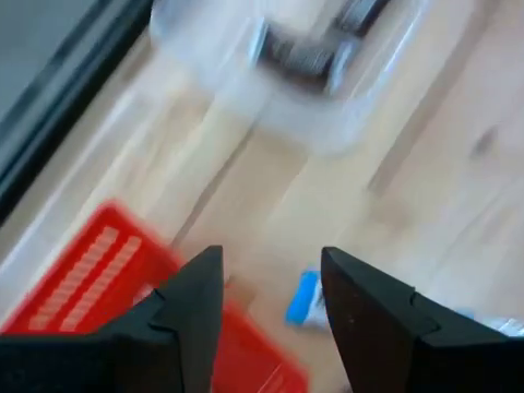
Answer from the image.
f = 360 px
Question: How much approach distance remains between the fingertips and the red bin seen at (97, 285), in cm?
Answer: 10.9 cm

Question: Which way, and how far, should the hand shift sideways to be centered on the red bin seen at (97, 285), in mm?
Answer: left by 108 mm

